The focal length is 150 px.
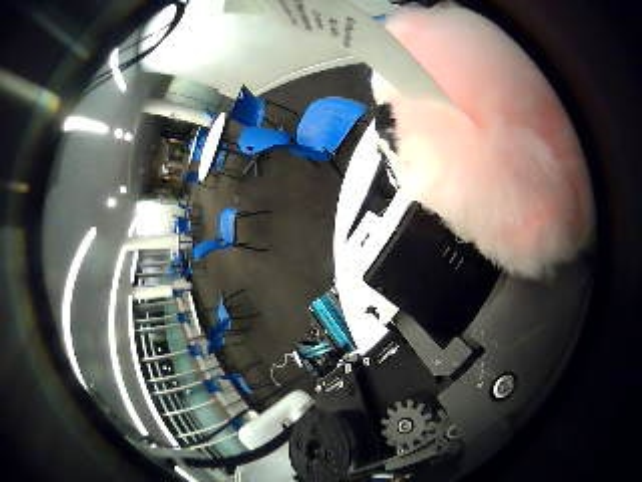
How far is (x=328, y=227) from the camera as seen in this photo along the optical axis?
1459 mm

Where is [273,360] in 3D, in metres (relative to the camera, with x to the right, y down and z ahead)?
(-0.733, 1.989, 1.954)

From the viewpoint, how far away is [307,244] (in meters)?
1.590

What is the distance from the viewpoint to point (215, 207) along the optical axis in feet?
10.751

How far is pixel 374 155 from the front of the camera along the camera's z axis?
1.165 ft

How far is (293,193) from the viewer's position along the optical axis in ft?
5.671

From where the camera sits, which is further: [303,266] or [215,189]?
[215,189]

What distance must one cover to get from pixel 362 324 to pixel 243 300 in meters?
2.604

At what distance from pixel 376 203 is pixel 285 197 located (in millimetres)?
1631

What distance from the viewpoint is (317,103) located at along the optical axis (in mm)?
865

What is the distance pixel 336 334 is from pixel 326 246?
1.009 metres

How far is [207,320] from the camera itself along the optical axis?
12.377 feet

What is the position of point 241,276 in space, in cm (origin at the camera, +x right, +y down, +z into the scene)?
(-133.4, 66.7, 239.0)

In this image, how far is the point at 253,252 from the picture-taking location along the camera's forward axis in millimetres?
2159

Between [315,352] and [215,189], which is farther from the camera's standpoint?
[215,189]

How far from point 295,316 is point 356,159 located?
70.17 inches

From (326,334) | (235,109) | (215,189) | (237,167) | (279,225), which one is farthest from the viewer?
(215,189)

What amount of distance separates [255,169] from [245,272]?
1654mm

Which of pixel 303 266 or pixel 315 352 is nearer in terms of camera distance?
pixel 315 352

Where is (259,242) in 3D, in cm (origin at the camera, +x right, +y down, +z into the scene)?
(-85.1, 6.6, 208.0)

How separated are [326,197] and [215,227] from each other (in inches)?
121.46

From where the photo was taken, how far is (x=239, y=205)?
2.498 metres

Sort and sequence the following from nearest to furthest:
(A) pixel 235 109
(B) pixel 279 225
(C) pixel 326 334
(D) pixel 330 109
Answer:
1. (C) pixel 326 334
2. (D) pixel 330 109
3. (A) pixel 235 109
4. (B) pixel 279 225
